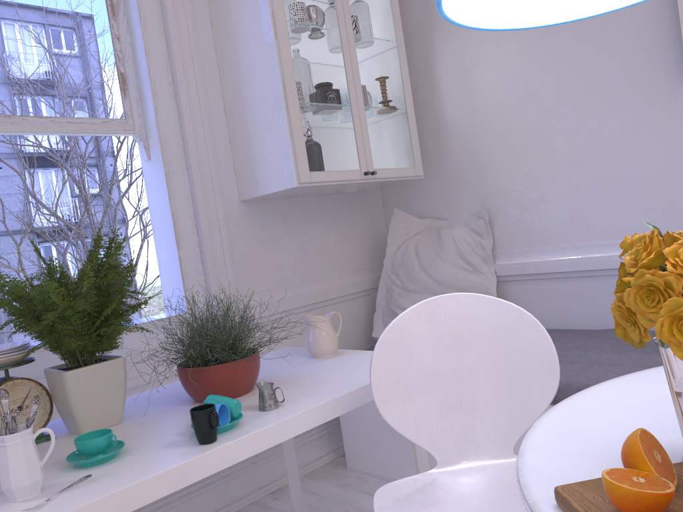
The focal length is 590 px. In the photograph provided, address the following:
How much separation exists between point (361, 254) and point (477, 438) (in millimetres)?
1740

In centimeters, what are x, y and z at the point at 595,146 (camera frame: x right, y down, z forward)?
(104, -45, 241)

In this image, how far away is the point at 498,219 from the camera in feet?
9.06

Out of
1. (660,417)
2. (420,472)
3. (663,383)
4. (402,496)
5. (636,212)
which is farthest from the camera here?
(636,212)

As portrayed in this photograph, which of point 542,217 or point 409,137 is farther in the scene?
point 409,137

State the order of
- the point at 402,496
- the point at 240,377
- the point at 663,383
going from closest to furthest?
the point at 663,383 < the point at 402,496 < the point at 240,377

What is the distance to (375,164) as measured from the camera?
8.62ft

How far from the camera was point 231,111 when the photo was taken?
8.30ft

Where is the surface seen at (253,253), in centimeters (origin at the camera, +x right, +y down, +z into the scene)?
(-39, -1, 260)

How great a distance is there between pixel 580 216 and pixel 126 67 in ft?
6.48

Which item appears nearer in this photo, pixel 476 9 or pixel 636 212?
pixel 476 9

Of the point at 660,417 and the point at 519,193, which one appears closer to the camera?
the point at 660,417

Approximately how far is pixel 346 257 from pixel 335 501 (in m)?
1.18

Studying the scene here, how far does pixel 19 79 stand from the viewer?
2125 millimetres

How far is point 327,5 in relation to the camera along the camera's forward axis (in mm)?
2491

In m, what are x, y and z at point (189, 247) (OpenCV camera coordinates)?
(-0.62, -0.03, 2.43)

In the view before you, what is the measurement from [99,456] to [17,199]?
4.46 metres

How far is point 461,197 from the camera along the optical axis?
9.48 feet

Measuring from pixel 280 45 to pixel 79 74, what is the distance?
0.78 m

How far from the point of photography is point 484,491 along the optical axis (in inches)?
50.8

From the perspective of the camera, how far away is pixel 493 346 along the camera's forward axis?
4.68 ft

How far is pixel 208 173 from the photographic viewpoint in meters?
2.47

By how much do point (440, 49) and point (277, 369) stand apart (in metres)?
1.79
